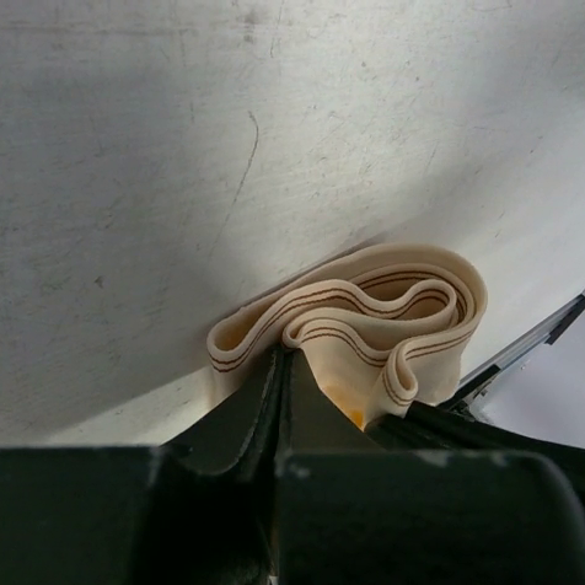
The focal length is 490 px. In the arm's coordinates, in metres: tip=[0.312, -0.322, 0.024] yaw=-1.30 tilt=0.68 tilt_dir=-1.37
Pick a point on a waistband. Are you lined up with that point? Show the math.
Waistband: at (406, 307)
Spot straight below the gripper: (270, 335)
Offset right in the image ≈ 0.037 m
Offset up in the image ≈ 0.009 m
Image right, in the arm's axes = (cos(yaw), sin(yaw)) = (cos(-1.30), sin(-1.30)) = (0.267, -0.964)
Image up, in the arm's axes = (-sin(yaw), cos(yaw)) = (0.964, 0.267)
Move = offset right * image right + offset up * image up = 0.037 * (0.267, -0.964) + 0.009 * (0.964, 0.267) = (0.019, -0.033) m
New position = tip + move = (0.312, -0.322) + (0.019, -0.033) = (0.331, -0.355) m
Distance to move = sqrt(0.019^2 + (-0.033)^2) = 0.038 m
Lined up (within 0.02 m)? 0.038 >= 0.02, so no
